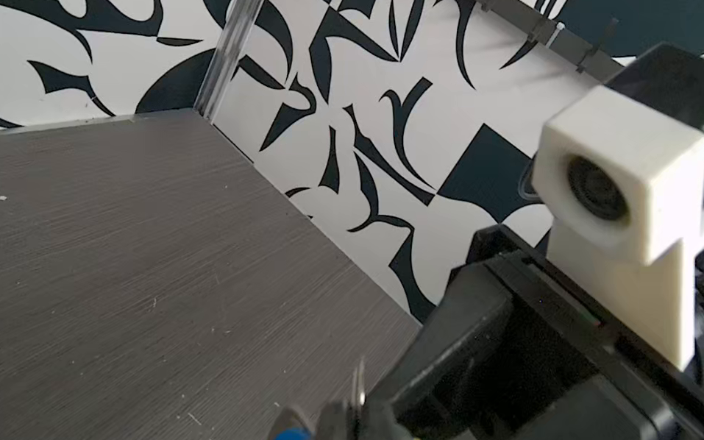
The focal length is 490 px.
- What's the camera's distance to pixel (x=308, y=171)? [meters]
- ~0.924 m
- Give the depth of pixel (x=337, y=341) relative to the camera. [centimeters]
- ~68.8 cm
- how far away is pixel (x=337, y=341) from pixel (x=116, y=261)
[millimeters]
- ~296 mm
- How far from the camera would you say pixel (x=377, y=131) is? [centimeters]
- ~83.5 cm
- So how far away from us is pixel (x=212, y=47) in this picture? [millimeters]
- ~903 mm
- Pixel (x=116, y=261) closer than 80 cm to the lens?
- yes
